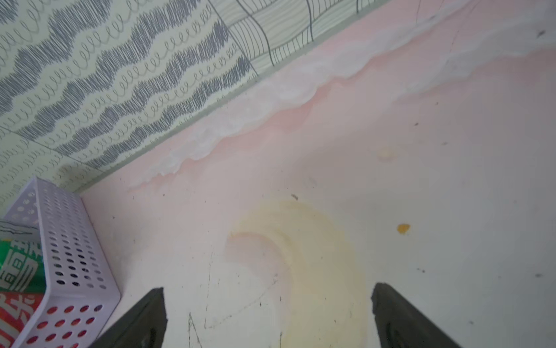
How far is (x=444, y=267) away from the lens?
0.505 feet

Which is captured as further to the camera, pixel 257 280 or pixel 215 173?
pixel 215 173

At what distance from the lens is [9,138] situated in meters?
0.38

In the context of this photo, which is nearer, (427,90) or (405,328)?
(405,328)

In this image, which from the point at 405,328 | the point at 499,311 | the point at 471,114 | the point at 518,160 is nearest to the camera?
the point at 405,328

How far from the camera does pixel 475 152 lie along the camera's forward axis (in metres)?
0.17

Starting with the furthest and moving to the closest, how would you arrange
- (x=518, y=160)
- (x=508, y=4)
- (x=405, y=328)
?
(x=508, y=4) → (x=518, y=160) → (x=405, y=328)

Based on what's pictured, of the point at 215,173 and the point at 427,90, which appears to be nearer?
the point at 427,90

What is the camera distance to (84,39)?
0.28 metres

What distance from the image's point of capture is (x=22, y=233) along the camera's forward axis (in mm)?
321

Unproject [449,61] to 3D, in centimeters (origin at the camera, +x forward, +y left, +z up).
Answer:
(21.1, -15.7, 9.7)

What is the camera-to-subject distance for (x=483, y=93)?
187 millimetres

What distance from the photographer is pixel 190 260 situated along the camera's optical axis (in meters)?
0.25

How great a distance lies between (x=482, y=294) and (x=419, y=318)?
0.11m

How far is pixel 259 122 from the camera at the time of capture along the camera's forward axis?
0.972 ft

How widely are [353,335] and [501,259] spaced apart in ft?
0.34

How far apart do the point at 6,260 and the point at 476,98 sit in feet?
1.71

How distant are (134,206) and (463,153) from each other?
415 mm

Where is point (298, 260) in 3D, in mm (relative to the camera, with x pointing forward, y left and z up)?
(199, -17, -71)

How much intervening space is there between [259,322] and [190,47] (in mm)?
333

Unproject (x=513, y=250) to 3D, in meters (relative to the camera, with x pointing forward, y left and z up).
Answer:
(0.143, -0.143, -0.044)

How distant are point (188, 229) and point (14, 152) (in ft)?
1.42

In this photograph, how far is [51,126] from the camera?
0.37 meters
